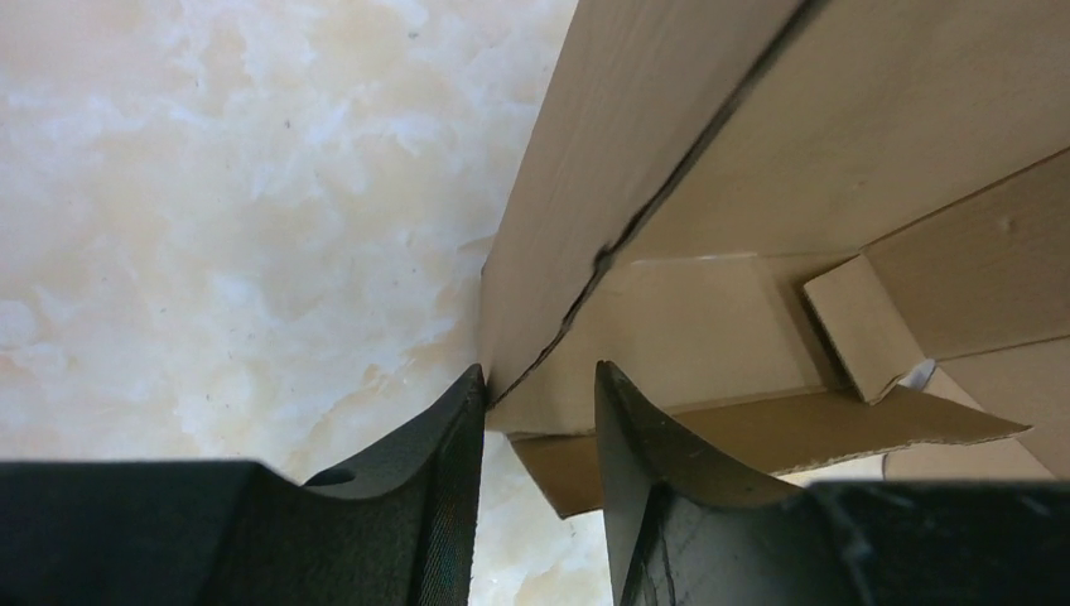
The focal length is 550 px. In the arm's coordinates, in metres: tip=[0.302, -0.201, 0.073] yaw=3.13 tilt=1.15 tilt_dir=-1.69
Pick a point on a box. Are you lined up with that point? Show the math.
Box: at (785, 230)
Where the gripper would land if lowered straight down: (508, 393)
Offset right in the picture ≈ 0.102 m
Offset up in the picture ≈ 0.062 m
Picture right, in the arm's axes = (cos(yaw), sin(yaw)) = (cos(3.13), sin(3.13)) = (-1.000, 0.012)
Picture up, in the arm's axes = (-sin(yaw), cos(yaw)) = (-0.012, -1.000)
Move = offset right × picture right + offset up × picture up = 0.102 × (-1.000, 0.012) + 0.062 × (-0.012, -1.000) = (-0.103, -0.061) m
Goal = tip + move = (0.302, -0.201) + (-0.103, -0.061) = (0.199, -0.262) m
Distance to move = √((-0.103)² + (-0.061)²) = 0.120 m
Lined up (within 0.02 m)? 0.120 ≥ 0.02, so no
